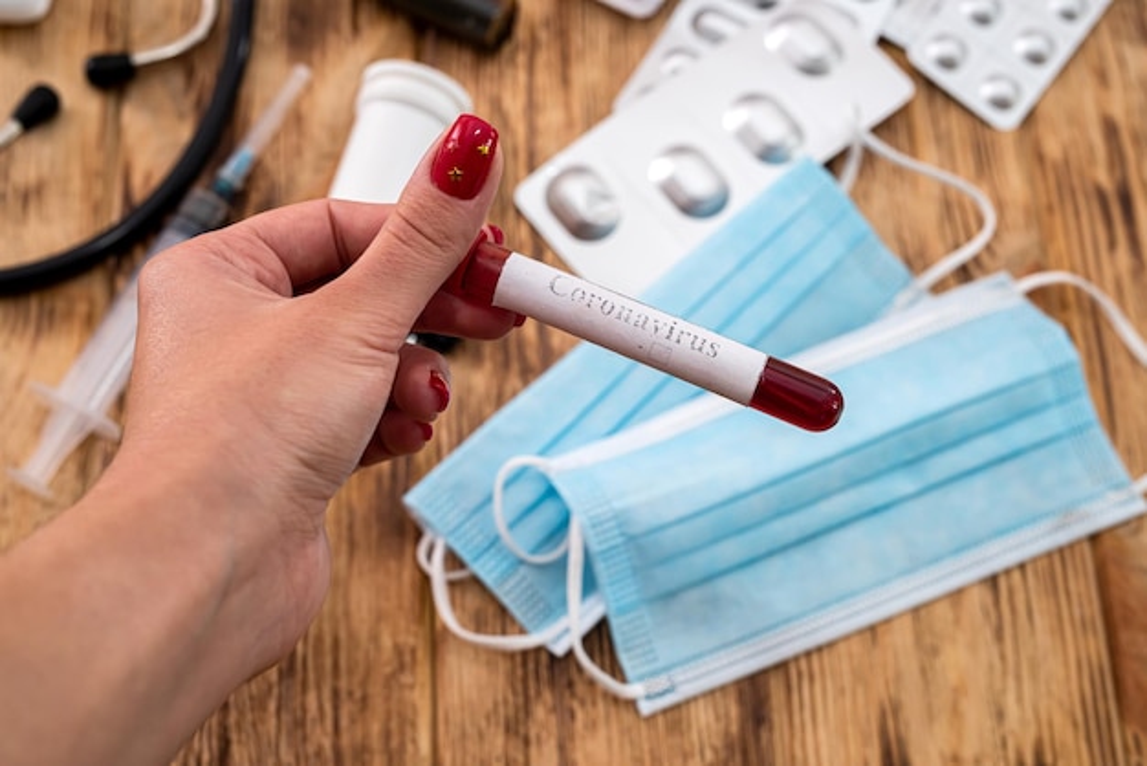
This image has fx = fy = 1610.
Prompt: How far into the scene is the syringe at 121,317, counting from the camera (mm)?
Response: 522 mm

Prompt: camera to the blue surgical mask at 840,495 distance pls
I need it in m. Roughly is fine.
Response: 0.51 m

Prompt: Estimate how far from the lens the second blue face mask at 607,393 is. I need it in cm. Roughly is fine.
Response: 52 cm

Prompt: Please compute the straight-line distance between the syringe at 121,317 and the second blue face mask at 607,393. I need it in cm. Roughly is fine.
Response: 16 cm

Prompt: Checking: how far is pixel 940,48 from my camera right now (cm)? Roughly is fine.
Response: 58 cm

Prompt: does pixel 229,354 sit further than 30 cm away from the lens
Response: Yes

